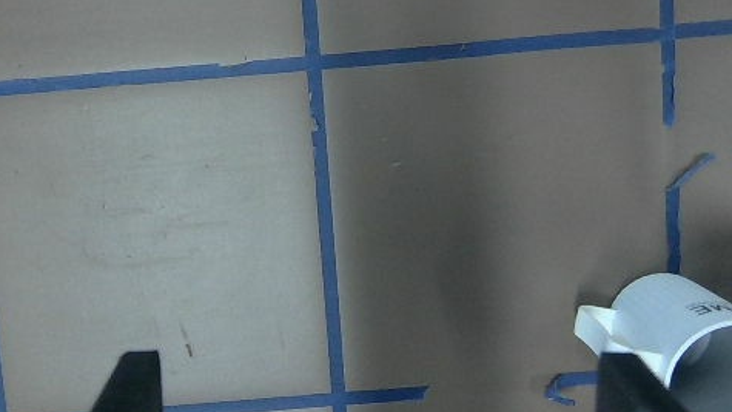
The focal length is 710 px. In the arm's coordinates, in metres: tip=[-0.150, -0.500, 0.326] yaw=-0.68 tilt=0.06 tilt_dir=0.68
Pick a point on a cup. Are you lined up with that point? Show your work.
Cup: at (731, 368)
Spot straight below the gripper: (334, 173)
Error right in the image: about 0.255 m
Error up in the image: about -0.128 m
Image right, in the arm's axes = (cos(yaw), sin(yaw)) = (cos(-0.68), sin(-0.68)) = (0.778, -0.629)
Image up, in the arm's axes = (-sin(yaw), cos(yaw)) = (0.629, 0.778)
Move = error right * image right + error up * image up = 0.255 * (0.778, -0.629) + (-0.128) * (0.629, 0.778) = (0.118, -0.260) m
Target = tip + move = (-0.150, -0.500) + (0.118, -0.260) = (-0.032, -0.760) m
Distance to move = sqrt(0.118^2 + (-0.260)^2) = 0.286 m
Lined up (within 0.02 m)? 0.286 >= 0.02, so no
